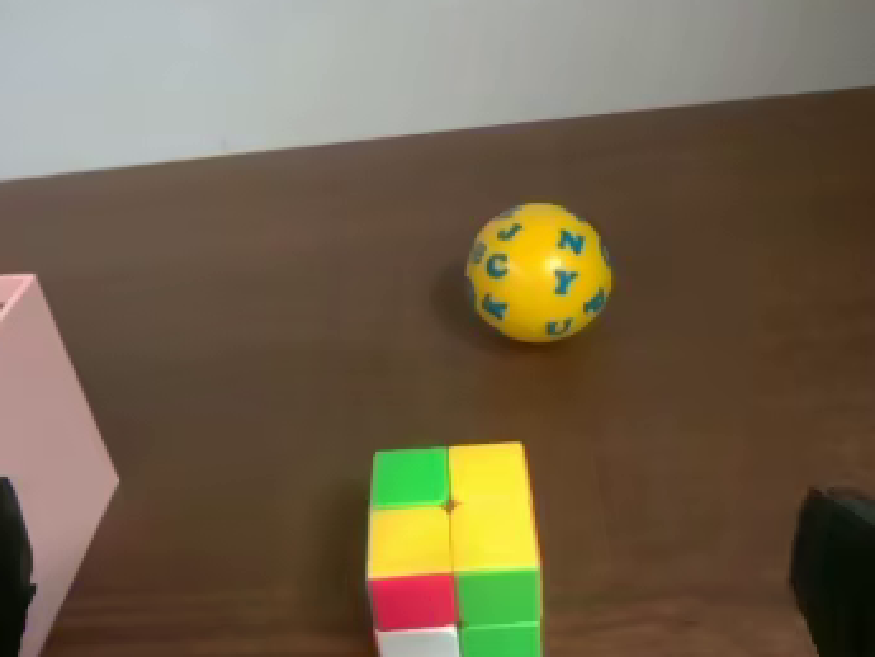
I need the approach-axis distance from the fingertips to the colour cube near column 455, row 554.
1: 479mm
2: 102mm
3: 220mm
2: 102mm

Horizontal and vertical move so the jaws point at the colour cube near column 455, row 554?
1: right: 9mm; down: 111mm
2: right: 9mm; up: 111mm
1: right: 9mm; down: 111mm

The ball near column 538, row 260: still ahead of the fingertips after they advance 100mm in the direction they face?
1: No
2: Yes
2: Yes

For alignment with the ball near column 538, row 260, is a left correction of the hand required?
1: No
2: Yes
1: No

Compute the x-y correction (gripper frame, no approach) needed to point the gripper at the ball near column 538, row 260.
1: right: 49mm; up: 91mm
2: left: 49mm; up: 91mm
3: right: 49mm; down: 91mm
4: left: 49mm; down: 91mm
3: right: 49mm; down: 91mm

